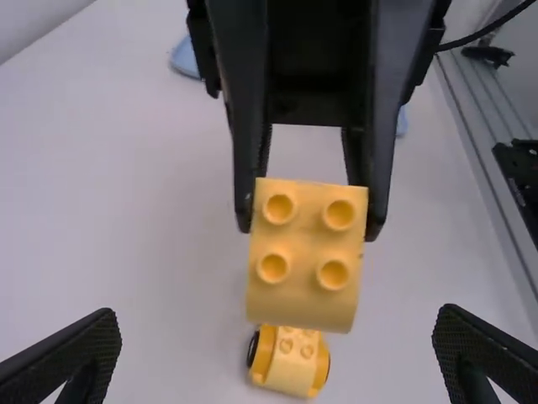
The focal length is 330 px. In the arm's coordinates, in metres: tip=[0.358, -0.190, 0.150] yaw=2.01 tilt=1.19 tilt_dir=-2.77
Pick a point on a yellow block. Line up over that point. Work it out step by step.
Yellow block: pixel (308, 252)
Spot straight below the gripper: (277, 324)
Gap right in the picture ≈ 0.005 m
Gap up in the picture ≈ 0.012 m
Picture right, in the arm's axes = (cos(yaw), sin(yaw)) = (cos(2.01), sin(2.01)) = (-0.425, 0.905)
Picture up, in the arm's axes = (-sin(yaw), cos(yaw)) = (-0.905, -0.425)
Move = gap right × picture right + gap up × picture up = 0.005 × (-0.425, 0.905) + 0.012 × (-0.905, -0.425) = (-0.013, -0.001) m
Goal = tip + move = (0.358, -0.190) + (-0.013, -0.001) = (0.345, -0.191) m
Length of the move = √((-0.013)² + (-0.001)²) = 0.013 m
Already lined up (within 0.02 m)? 0.013 < 0.02, so yes
